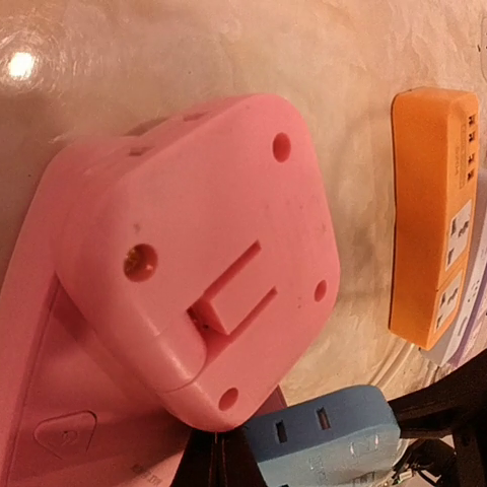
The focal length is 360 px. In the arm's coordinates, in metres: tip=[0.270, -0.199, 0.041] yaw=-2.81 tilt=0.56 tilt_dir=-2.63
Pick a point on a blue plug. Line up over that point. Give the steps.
Blue plug: at (337, 438)
Spot straight below the gripper: (160, 355)
Offset right in the picture ≈ 0.024 m
Offset up in the picture ≈ 0.000 m
Picture right, in the arm's axes = (cos(yaw), sin(yaw)) = (cos(-2.81), sin(-2.81)) = (-0.946, -0.326)
Picture up, in the arm's axes = (-sin(yaw), cos(yaw)) = (0.326, -0.946)
Move = offset right × picture right + offset up × picture up = 0.024 × (-0.946, -0.326) + 0.000 × (0.326, -0.946) = (-0.023, -0.008) m
New position = tip + move = (0.270, -0.199) + (-0.023, -0.008) = (0.247, -0.207) m
Length of the move = √((-0.023)² + (-0.008)²) = 0.024 m
Already lined up (within 0.02 m)? 0.024 ≥ 0.02, so no
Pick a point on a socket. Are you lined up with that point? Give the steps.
Socket: at (434, 119)
Spot straight below the gripper: (160, 355)
Offset right in the picture ≈ 0.125 m
Offset up in the picture ≈ 0.084 m
Picture right, in the arm's axes = (cos(yaw), sin(yaw)) = (cos(-2.81), sin(-2.81)) = (-0.946, -0.326)
Picture up, in the arm's axes = (-sin(yaw), cos(yaw)) = (0.326, -0.946)
Move = offset right × picture right + offset up × picture up = 0.125 × (-0.946, -0.326) + 0.084 × (0.326, -0.946) = (-0.091, -0.120) m
New position = tip + move = (0.270, -0.199) + (-0.091, -0.120) = (0.179, -0.319) m
Length of the move = √((-0.091)² + (-0.120)²) = 0.151 m
Lined up (within 0.02 m)? 0.151 ≥ 0.02, so no
